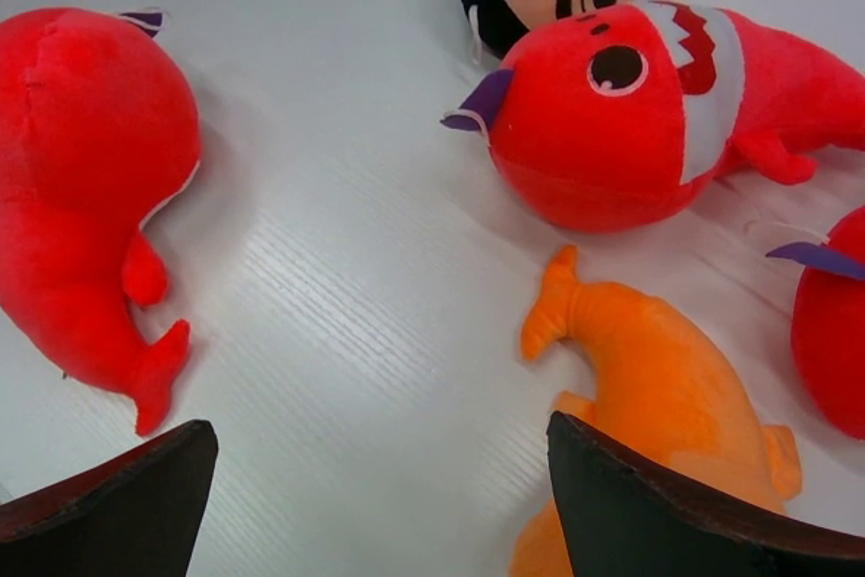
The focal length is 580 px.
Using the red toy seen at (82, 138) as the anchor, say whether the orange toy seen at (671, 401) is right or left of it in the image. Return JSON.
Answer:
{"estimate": "right"}
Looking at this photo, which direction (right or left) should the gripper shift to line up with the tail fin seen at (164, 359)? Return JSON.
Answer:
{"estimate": "left"}
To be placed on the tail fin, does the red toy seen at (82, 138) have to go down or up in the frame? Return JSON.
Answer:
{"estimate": "down"}
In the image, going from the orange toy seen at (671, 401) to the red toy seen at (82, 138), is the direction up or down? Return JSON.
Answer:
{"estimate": "up"}
